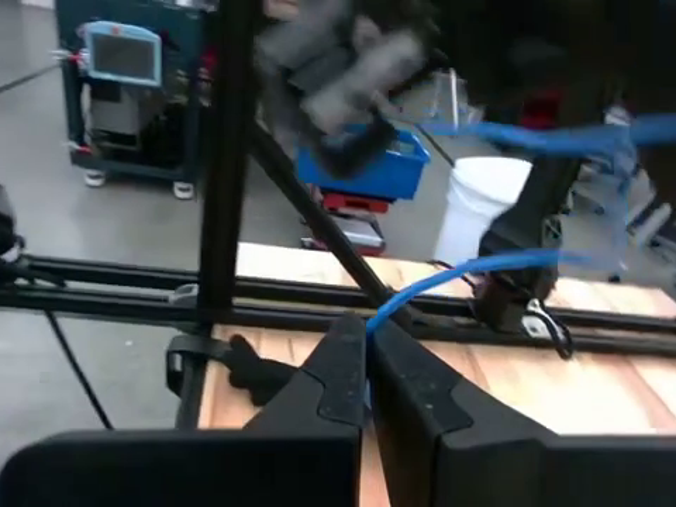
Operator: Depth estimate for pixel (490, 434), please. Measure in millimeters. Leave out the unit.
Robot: 57
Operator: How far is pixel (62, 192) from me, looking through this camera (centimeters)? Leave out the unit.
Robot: 211.2
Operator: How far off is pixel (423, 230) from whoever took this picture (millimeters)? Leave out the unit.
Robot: 2465
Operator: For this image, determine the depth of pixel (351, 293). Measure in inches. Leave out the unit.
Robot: 23.0
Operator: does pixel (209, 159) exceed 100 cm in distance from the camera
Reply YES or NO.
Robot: NO
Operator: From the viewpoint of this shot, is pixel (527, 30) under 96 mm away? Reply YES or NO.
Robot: NO
